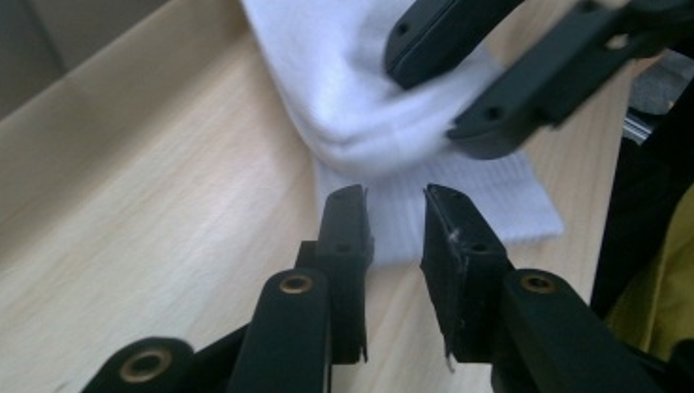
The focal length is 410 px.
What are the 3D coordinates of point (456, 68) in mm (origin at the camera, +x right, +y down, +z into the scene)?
(29, -34, 106)

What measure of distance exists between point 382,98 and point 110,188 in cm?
8.3

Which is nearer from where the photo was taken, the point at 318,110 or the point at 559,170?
the point at 318,110

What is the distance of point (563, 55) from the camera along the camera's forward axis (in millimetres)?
78

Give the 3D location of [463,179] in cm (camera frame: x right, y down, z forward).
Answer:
(4.1, -0.6, 14.2)

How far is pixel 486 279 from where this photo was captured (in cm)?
6.9

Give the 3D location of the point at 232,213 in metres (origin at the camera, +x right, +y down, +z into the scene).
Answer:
(-0.035, 0.005, 0.125)

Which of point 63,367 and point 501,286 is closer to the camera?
point 501,286

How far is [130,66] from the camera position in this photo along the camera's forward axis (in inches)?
5.44

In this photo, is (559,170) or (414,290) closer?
(414,290)

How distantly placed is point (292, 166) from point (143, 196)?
0.046 meters

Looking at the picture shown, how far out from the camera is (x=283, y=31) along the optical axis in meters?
0.125

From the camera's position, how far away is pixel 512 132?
0.086 meters

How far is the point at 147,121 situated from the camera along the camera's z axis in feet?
0.431

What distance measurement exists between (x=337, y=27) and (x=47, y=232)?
98mm

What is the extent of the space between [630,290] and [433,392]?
5.52 inches

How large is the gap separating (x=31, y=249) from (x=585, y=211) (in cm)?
18.4

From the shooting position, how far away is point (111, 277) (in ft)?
0.361

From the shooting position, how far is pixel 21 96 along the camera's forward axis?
120 mm

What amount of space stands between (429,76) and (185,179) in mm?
79

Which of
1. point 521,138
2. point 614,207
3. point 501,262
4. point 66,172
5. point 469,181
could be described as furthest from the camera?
point 614,207

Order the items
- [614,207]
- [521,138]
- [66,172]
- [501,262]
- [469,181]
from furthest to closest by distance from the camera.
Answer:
[614,207]
[469,181]
[66,172]
[521,138]
[501,262]

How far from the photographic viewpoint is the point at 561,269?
14.3cm
